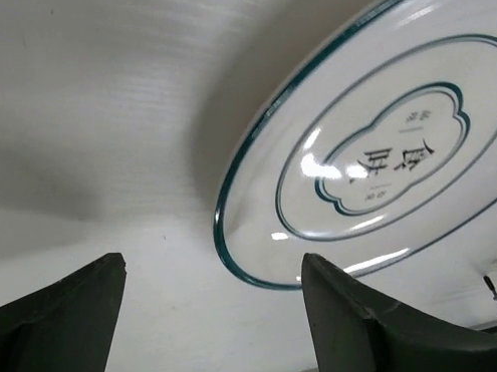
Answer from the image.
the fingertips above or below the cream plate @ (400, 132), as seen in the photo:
Below.
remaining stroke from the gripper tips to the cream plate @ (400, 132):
5.0cm.
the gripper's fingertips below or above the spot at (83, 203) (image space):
Below.
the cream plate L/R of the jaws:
Right.
